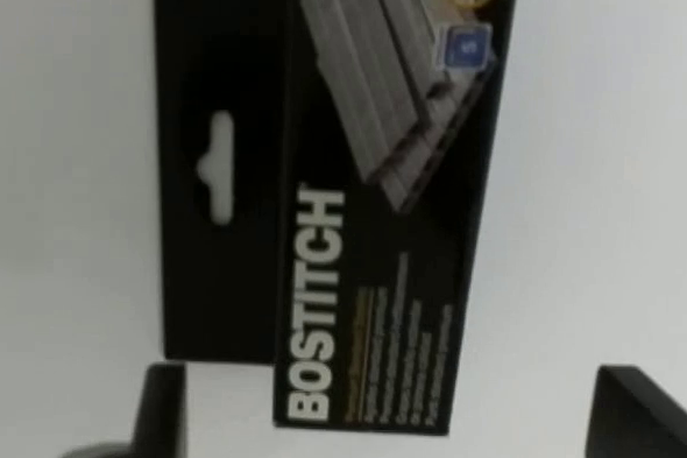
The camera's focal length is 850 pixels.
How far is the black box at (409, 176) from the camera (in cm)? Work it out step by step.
Real size: about 4.0 cm
Endpoints: (284, 171), (485, 180)
Size in the image = sqrt((485 - 284)^2 + (180 - 171)^2) = 201 px
Distance = focal length * real size / size in the image = 850 * 4.0 / 201 = 16.9 cm
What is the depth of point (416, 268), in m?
0.180
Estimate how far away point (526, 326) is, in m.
0.217
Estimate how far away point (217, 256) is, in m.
0.218
